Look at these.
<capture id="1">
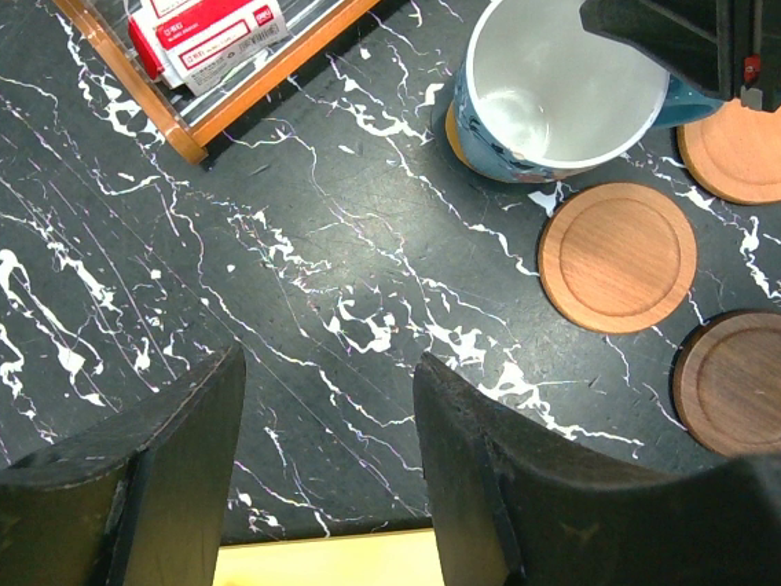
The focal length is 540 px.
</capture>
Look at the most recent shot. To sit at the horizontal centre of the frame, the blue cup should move left.
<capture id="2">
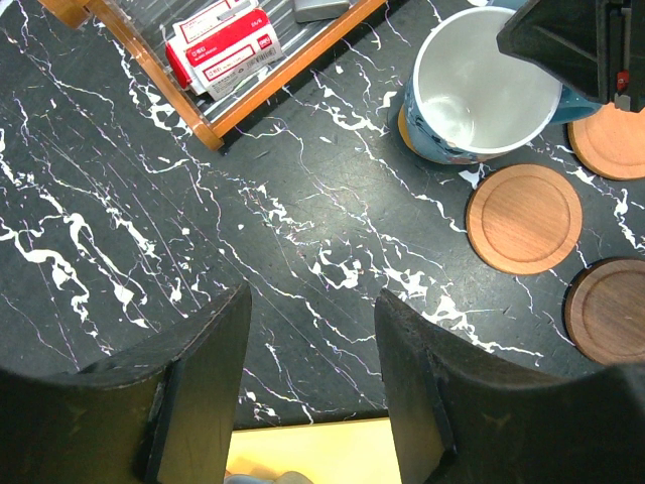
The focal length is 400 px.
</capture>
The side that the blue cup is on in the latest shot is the right.
